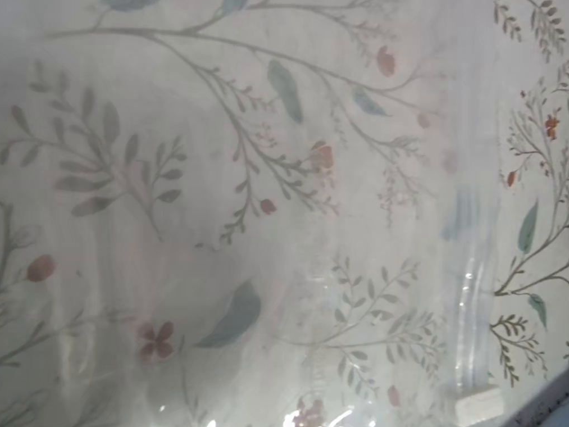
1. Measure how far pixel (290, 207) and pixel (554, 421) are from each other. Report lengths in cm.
19.9 cm
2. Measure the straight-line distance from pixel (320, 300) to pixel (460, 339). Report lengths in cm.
8.3 cm
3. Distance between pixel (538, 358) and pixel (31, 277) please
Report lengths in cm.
24.5 cm
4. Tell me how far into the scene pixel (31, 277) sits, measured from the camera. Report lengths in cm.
9.1 cm
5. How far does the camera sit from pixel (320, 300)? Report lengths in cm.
14.0 cm
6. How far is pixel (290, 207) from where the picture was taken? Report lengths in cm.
13.6 cm
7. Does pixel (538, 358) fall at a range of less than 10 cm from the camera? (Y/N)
N
